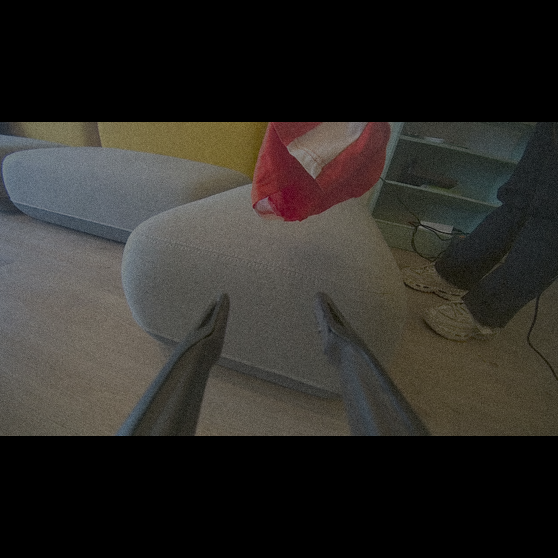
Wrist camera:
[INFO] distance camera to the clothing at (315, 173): 192 millimeters
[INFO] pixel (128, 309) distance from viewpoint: 662 millimeters
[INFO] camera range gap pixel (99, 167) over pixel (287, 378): 348 millimeters
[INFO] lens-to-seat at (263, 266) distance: 354 millimeters
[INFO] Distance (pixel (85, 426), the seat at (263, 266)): 463 millimeters
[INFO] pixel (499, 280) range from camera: 658 millimeters
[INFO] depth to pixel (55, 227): 998 millimeters
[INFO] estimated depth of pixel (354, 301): 339 millimeters
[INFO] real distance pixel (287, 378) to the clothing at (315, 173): 394 millimeters
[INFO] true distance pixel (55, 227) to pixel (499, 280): 1842 millimeters
